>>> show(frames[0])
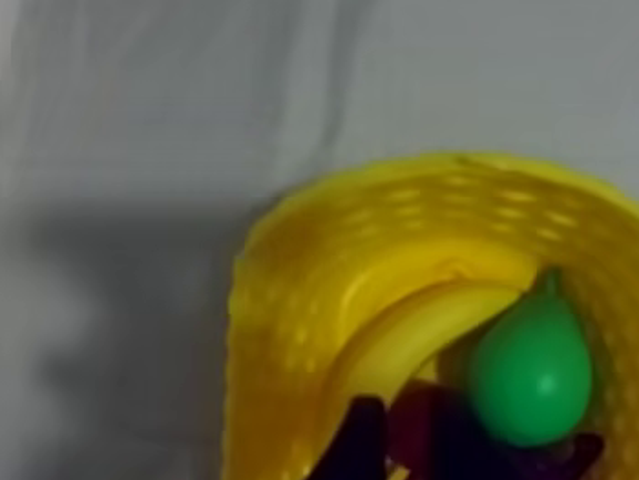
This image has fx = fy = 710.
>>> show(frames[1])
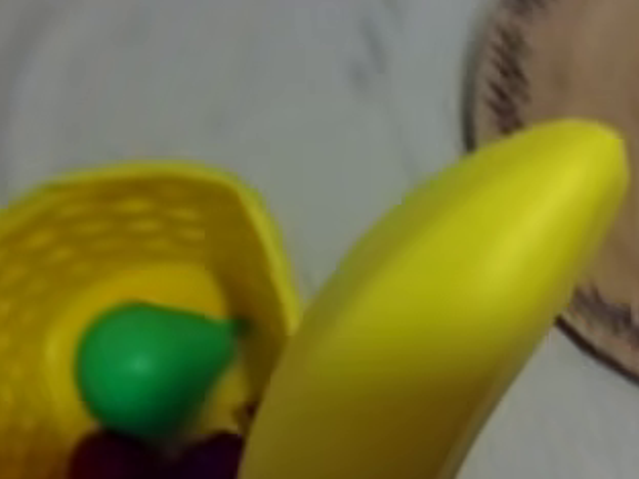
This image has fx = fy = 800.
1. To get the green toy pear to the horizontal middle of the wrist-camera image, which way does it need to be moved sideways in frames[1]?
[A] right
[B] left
A
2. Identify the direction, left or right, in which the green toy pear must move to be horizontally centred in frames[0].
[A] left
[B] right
A
